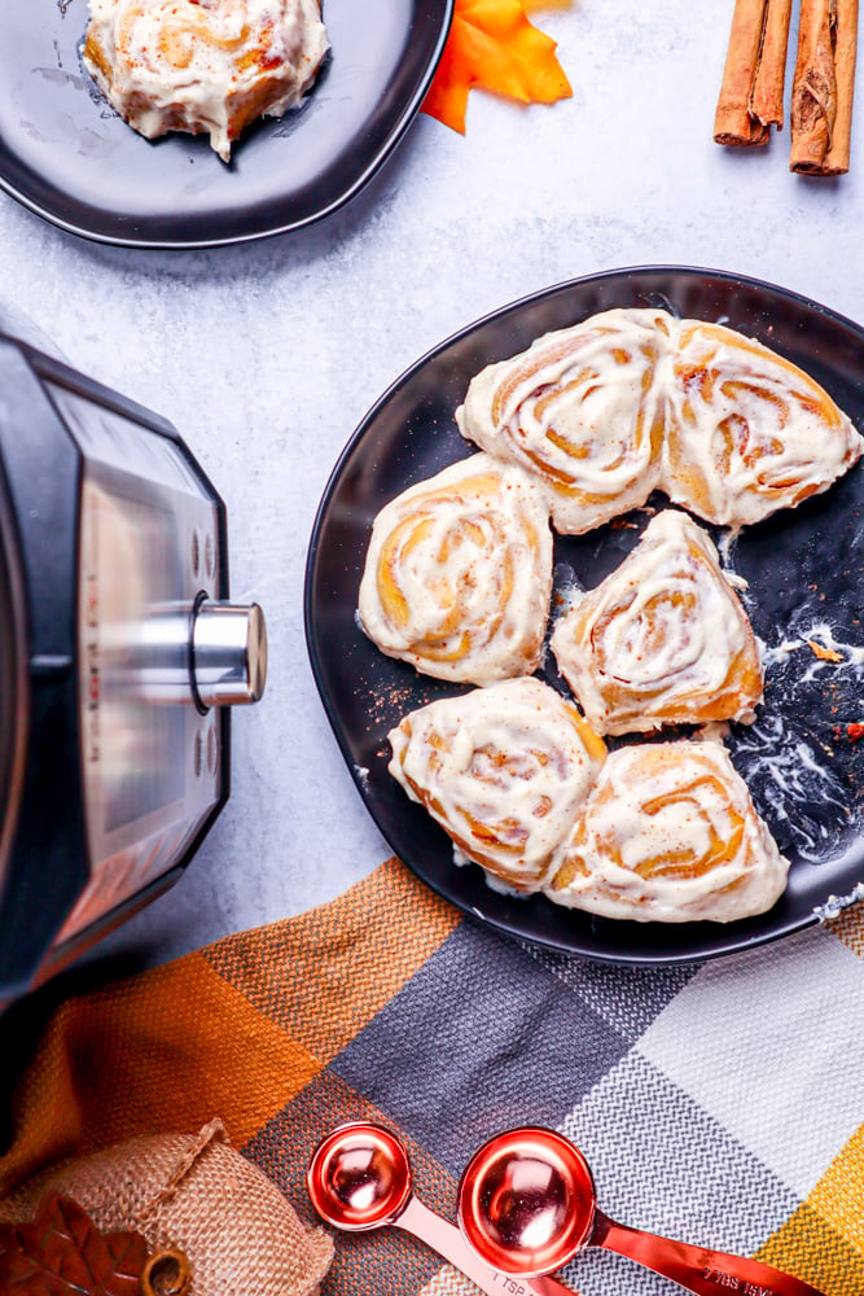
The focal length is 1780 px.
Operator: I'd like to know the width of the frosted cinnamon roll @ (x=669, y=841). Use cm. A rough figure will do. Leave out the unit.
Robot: 6
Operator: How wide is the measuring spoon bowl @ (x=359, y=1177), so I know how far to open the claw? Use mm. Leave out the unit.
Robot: 34
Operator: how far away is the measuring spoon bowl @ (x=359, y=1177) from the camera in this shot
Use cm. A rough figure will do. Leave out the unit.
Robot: 57
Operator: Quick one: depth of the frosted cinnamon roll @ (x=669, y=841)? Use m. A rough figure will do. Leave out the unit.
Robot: 0.55
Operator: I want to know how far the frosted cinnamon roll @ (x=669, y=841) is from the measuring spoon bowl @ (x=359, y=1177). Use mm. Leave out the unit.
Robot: 149
